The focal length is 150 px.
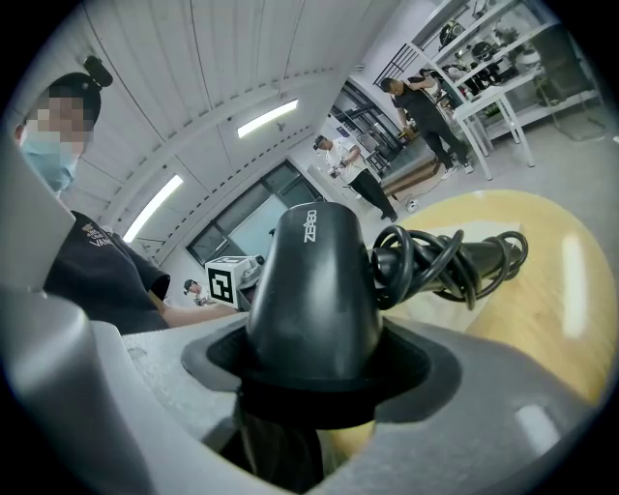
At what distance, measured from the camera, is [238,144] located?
2.368 m

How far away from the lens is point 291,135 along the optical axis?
3.469 meters

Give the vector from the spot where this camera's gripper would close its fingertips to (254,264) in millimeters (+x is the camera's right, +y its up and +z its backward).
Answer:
(-93, 17, -138)

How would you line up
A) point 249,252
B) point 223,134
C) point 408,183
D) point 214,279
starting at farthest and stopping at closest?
1. point 249,252
2. point 408,183
3. point 223,134
4. point 214,279

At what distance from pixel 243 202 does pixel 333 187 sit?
237.1cm

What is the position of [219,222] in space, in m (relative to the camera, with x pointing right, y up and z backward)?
(-2.432, 0.550, -3.434)

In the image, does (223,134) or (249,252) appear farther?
(249,252)

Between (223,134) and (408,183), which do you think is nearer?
(223,134)

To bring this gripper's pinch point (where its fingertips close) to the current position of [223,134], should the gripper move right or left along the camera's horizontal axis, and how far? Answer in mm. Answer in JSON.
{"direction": "left", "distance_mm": 1473}

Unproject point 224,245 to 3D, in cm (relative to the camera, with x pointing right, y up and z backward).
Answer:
(-224.5, -3.0, -344.1)

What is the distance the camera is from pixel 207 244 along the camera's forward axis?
3.324 m

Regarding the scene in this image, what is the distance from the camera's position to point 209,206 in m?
3.049

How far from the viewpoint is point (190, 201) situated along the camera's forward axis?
2519mm

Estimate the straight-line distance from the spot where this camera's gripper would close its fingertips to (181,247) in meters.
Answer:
4.354

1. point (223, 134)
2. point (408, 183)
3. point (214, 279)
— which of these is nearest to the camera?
point (214, 279)

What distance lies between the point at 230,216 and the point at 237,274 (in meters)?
3.976

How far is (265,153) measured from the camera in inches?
132.60

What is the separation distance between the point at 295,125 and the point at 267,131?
0.911 meters

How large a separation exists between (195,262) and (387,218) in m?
4.391

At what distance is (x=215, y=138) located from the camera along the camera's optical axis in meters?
1.826

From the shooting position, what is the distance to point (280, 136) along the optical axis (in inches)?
123.94

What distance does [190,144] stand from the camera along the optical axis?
1.529 metres

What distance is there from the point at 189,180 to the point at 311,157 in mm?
3030

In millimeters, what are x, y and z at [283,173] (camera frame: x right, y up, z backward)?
(-815, 2015, -3921)

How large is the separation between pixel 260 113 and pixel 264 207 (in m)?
2.220
